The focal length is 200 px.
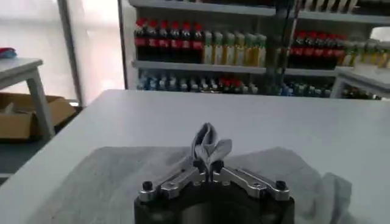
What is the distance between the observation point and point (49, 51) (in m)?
1.81

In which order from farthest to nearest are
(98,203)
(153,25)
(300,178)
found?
(153,25)
(300,178)
(98,203)

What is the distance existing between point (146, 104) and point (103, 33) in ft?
5.20

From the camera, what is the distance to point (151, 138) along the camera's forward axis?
38.1 cm

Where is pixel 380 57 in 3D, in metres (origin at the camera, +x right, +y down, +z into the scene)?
(1.310, -0.405, 1.417)

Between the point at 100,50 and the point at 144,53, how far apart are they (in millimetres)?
777

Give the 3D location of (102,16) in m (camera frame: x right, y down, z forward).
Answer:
(-0.799, -0.842, 1.716)

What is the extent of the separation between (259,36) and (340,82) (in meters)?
0.58

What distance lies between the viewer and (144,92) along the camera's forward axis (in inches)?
23.59

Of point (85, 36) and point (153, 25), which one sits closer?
point (153, 25)

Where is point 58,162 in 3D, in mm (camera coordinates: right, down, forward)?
(-210, 74, 304)

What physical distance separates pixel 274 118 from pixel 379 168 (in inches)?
8.31

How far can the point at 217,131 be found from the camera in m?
0.42

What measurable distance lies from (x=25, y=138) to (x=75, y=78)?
2.144ft

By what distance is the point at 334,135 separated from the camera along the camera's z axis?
1.432 ft

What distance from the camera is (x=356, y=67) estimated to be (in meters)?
1.15

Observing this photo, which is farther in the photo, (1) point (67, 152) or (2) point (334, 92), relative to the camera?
(2) point (334, 92)

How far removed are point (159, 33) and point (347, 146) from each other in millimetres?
1146

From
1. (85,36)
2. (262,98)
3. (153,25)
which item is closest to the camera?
(262,98)

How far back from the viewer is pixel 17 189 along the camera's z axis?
0.26 meters

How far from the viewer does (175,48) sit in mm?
1281

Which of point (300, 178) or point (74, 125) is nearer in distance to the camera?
point (300, 178)

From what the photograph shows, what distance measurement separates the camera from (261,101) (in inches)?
23.40
